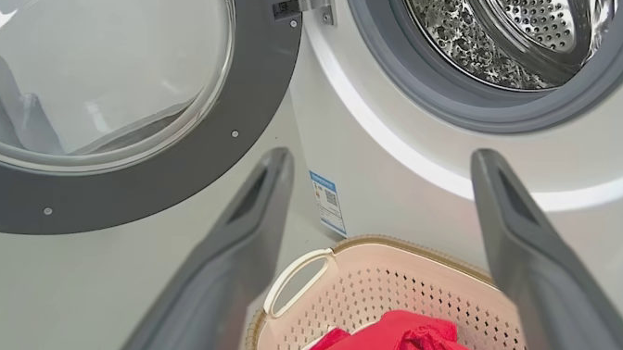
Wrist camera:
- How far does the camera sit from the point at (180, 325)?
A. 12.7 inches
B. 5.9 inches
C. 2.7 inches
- C.
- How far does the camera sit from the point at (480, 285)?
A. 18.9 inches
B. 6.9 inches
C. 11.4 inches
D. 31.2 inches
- A.
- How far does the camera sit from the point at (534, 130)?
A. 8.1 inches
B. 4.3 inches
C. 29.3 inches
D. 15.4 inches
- D.
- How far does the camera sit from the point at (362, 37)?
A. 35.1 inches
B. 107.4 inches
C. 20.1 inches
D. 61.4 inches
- C.
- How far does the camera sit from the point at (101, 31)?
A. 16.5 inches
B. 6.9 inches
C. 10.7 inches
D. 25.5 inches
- A.
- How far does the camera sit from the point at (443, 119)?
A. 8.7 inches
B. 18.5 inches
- B.
